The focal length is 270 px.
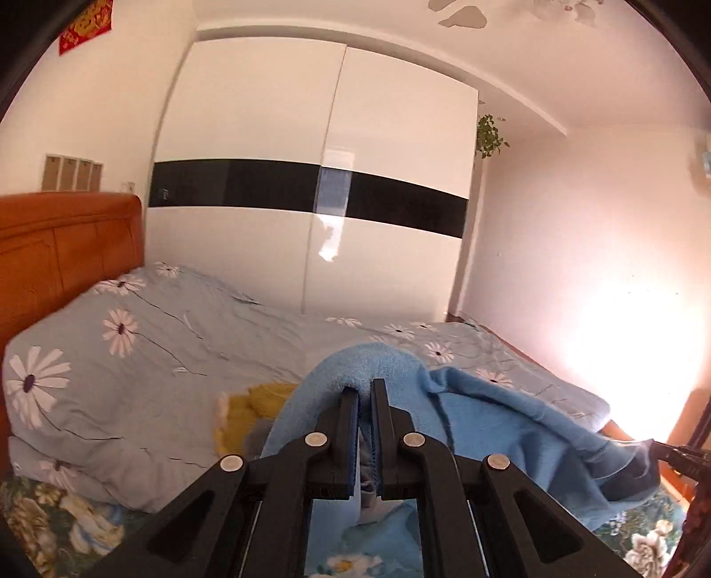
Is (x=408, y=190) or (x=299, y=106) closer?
(x=299, y=106)

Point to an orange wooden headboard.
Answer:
[66, 248]

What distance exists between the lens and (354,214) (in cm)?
150.0

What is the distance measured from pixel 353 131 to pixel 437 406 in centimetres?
160.6

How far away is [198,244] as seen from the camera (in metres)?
1.31

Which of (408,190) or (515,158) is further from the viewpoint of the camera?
(515,158)

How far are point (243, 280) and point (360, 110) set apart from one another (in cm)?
120.8

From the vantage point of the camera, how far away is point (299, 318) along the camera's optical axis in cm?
123.8

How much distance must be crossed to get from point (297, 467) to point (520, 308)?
268.8cm

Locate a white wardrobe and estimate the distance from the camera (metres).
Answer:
[310, 177], 1.371 metres

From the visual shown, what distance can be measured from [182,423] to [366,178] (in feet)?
4.80

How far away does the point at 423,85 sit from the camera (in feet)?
4.31

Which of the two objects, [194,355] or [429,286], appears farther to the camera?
[429,286]

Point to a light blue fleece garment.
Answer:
(502, 413)

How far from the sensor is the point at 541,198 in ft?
6.42

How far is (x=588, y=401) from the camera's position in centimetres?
74.5

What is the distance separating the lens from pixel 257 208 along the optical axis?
4.422 ft

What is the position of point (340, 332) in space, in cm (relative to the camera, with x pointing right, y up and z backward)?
(-8.3, -9.3, -118.4)

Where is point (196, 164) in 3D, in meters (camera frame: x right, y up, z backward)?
(-0.905, 0.810, -1.167)

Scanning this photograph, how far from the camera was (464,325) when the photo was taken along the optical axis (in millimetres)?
1515
